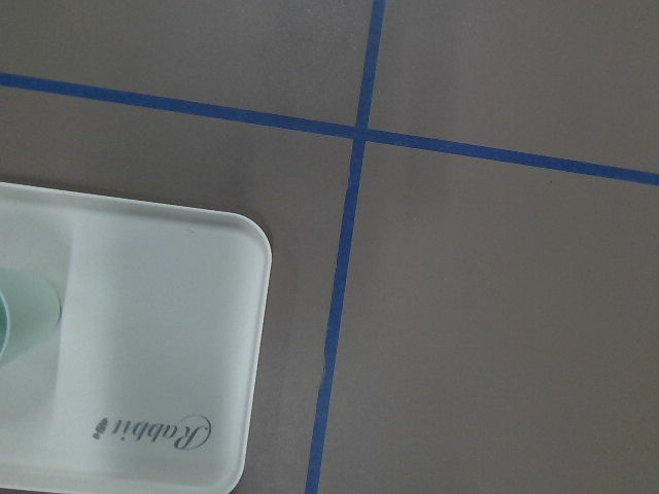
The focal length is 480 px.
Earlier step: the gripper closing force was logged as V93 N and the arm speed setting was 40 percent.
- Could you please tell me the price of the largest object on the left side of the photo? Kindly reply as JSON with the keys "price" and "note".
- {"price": null, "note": "The price cannot be told from the photo."}
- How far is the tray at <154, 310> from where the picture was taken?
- 366mm
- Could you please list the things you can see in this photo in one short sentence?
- I can see a white tray with writing on it, a pale green cup-like object, and a brownish-grey surface with crossing blue lines.
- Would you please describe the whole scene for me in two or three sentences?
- The photo looks down on a plain brownish-grey surface crossed by two blue lines. On the left, partly out of view, is a white tray with rounded corners and upside-down decorative lettering, with a pale green cup-like object at the left edge of the photo. The right side of the surface is empty.
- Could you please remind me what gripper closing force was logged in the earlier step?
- The logged gripper closing force was V93 N.
